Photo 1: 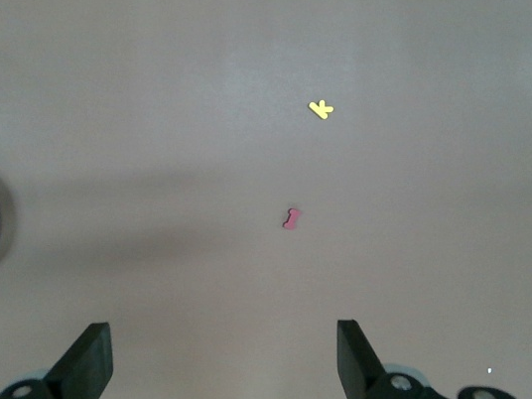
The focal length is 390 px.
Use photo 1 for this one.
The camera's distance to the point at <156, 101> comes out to 54.7 cm.
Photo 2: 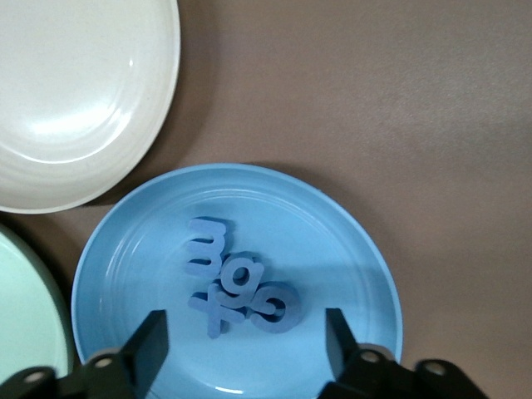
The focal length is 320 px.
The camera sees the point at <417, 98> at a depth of 18.1 cm.
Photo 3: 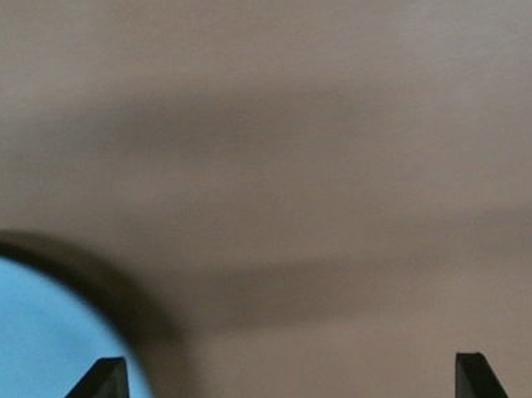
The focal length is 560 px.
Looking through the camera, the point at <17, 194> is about 28.3 cm away.
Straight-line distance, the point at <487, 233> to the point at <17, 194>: 22.7 cm.
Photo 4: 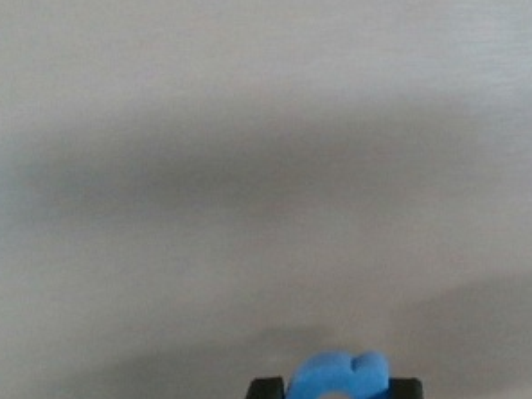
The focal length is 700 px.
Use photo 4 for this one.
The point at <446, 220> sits 18.3 cm from the camera.
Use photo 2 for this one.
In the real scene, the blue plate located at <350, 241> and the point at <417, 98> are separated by 9.0 cm, point to point.
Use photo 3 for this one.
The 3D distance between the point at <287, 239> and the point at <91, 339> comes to 10.9 cm.
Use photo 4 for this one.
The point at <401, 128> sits 18.2 cm from the camera.
